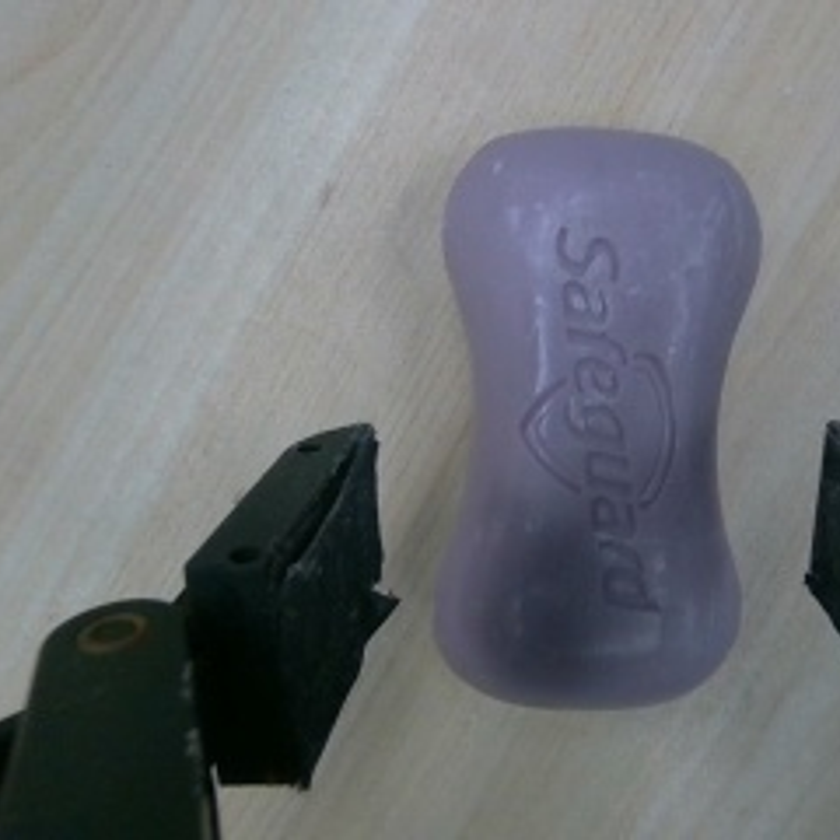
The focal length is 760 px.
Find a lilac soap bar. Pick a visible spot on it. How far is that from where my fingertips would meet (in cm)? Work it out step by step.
Where the fingertips would meet: pixel (608, 463), depth ≈ 11.2 cm
Lilac soap bar: pixel (603, 229), depth ≈ 11.2 cm
Ahead = object depth − fingertip depth = 11.2 − 11.2 = 0.0 cm
Right of the fingertips ≈ -0.1 cm
Down from the fingertips ≈ -3.5 cm
Total distance = √(ahead² + right² + down²) = √(0.0² + (-0.1)² + (-3.5)²) = 3.5 cm
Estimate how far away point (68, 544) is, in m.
0.14
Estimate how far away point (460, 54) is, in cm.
14.0
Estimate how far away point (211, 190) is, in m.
0.14
